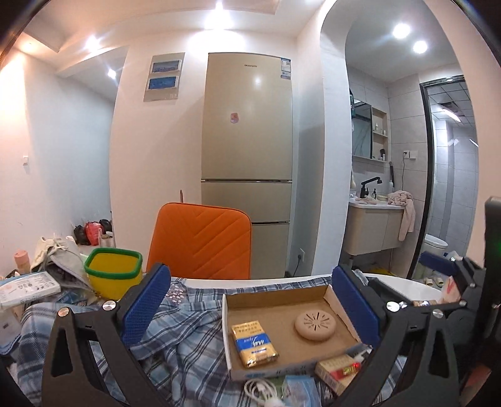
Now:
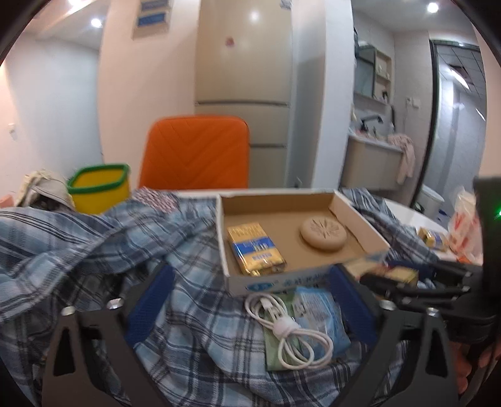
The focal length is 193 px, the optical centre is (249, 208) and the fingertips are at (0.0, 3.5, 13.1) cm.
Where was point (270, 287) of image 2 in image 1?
[265, 375]
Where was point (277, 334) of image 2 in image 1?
out of view
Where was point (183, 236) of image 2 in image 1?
[192, 328]
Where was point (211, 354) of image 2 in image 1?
out of view
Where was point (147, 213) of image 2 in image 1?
[160, 304]
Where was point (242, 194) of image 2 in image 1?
[244, 291]
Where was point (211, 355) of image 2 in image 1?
out of view
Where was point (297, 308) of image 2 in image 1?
[285, 391]
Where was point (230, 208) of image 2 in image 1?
[234, 304]
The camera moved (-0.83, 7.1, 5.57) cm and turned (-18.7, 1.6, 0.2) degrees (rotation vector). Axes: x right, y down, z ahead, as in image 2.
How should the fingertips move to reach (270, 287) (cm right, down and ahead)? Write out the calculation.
Match in image 1: (265, 375)
Lens distortion: too large to triangulate
Depth ≈ 20.5 cm
Right of the camera ≈ 2.4 cm
Down from the camera ≈ 8.9 cm
From the fingertips = (right, down, depth) − fingertips = (2.4, 8.9, 20.5) − (0.0, 3.5, 13.1) = (2.4, 5.4, 7.4) cm
Between the fingers? no
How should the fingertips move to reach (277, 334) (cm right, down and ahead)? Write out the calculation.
Match in image 1: out of view, so can't triangulate
Depth ≈ 14.8 cm
Right of the camera ≈ 2.6 cm
Down from the camera ≈ 11.5 cm
From the fingertips = (right, down, depth) − fingertips = (2.6, 11.5, 14.8) − (0.0, 3.5, 13.1) = (2.6, 8.0, 1.7) cm
Between the fingers? no
